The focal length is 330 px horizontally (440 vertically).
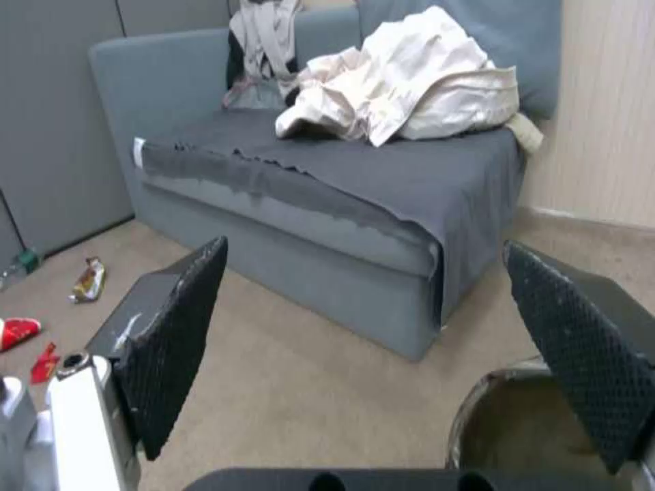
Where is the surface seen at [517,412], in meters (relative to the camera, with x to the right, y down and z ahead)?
(0.186, 0.118, 0.330)

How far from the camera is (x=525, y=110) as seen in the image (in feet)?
3.331

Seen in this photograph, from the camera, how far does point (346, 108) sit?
0.879 meters

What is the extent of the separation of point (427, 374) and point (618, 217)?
854 millimetres

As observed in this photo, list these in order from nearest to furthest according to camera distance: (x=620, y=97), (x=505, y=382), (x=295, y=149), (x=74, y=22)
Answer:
(x=505, y=382) < (x=295, y=149) < (x=620, y=97) < (x=74, y=22)

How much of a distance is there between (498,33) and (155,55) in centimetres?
123.1

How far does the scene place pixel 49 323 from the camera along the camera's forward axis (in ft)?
3.225

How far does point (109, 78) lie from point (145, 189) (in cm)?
32.3

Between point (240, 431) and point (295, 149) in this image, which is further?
point (295, 149)

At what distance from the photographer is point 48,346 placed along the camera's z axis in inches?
35.56

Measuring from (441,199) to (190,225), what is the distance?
2.989ft

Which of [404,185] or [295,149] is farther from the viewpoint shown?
[295,149]

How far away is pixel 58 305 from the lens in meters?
1.052

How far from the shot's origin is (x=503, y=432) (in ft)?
1.102

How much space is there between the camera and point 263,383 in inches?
28.76

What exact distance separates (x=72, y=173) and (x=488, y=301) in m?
1.559

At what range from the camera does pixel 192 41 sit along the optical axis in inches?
55.85

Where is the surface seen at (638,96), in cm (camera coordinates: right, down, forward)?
(88.5, -33.7, 95.5)

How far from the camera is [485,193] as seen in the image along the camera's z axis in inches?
27.87

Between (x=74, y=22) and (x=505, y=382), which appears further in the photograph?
(x=74, y=22)

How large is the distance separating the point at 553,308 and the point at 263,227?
33.08 inches

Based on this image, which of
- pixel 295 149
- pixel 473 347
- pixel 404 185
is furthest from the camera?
pixel 295 149

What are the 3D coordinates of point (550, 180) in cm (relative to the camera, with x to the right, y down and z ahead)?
(75.9, -18.6, 114.5)
